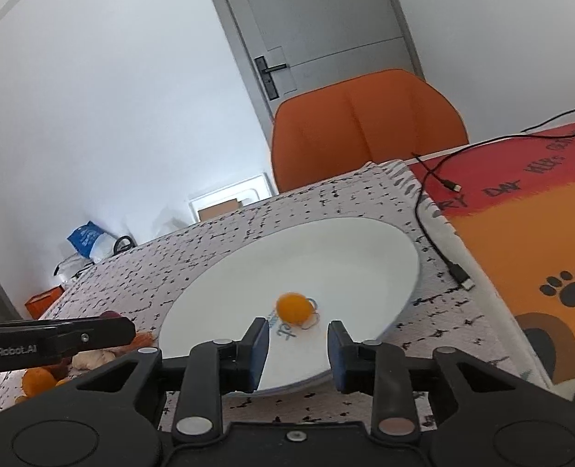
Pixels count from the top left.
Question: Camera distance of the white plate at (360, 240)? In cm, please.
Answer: 29.2 centimeters

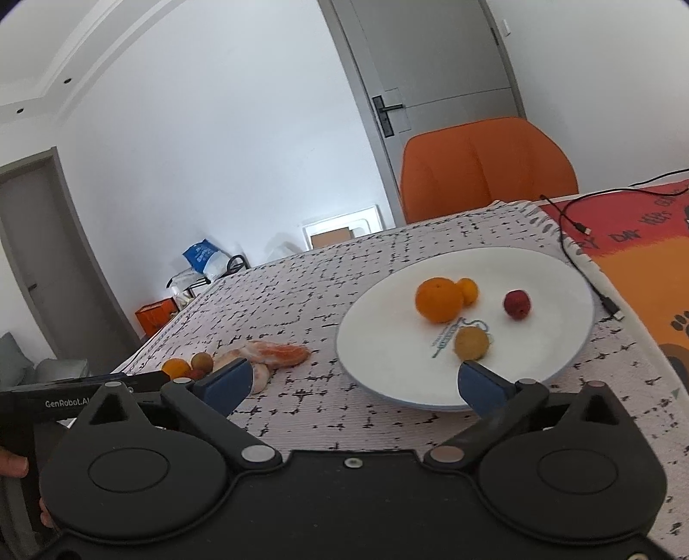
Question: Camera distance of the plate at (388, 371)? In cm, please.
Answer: 23.8 centimeters

